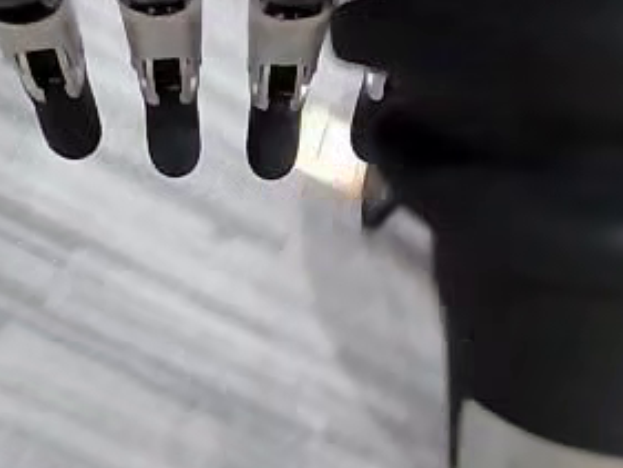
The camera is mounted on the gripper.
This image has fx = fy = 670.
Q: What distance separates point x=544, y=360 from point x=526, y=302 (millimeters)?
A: Roughly 7 mm.
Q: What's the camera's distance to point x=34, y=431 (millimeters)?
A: Point x=34, y=431 sits about 646 mm away.
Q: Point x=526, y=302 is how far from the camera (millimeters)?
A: Point x=526, y=302 sits about 69 mm away.
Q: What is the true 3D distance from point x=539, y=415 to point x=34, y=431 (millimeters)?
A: Somewhere around 676 mm.
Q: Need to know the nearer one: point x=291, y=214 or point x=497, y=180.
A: Point x=497, y=180, it seems.
